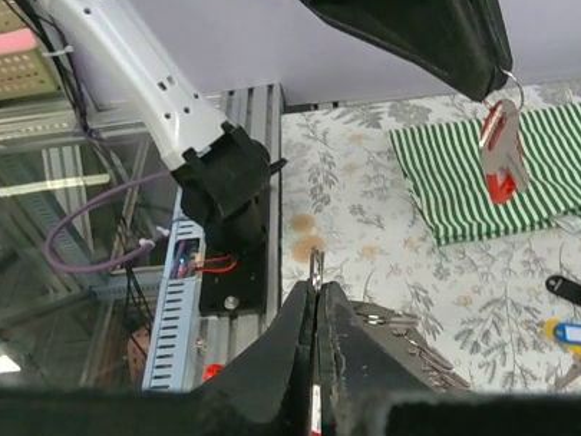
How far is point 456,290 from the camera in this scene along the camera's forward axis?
0.557 metres

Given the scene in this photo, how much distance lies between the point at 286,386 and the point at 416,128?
67.5cm

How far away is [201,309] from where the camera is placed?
58.5 cm

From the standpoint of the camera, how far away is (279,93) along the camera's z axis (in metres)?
0.832

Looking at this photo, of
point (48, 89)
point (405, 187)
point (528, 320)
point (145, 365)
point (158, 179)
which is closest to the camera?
point (528, 320)

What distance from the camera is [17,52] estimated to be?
34.29 inches

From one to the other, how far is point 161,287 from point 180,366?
10.3 cm

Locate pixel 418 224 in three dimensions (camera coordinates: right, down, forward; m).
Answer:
(0.143, 0.007, 0.623)

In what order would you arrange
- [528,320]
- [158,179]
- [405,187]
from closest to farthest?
[528,320]
[405,187]
[158,179]

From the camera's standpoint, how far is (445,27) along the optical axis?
182 millimetres

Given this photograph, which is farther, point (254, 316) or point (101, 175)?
point (101, 175)

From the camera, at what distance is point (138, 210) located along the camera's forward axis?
718mm

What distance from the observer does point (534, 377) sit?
483mm

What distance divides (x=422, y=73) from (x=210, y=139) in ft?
1.397

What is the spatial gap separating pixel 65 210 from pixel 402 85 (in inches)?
20.01

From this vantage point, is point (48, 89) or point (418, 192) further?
point (48, 89)

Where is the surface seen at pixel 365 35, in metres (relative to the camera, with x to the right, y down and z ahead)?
(0.028, -0.068, 0.207)

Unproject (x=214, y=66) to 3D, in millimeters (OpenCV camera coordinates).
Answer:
(-110, -221, 828)

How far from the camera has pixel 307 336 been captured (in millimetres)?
105

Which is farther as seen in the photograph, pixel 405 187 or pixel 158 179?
pixel 158 179

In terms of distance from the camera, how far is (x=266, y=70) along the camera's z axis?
833 millimetres

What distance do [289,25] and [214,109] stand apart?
30.7cm

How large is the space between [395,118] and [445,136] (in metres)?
0.082
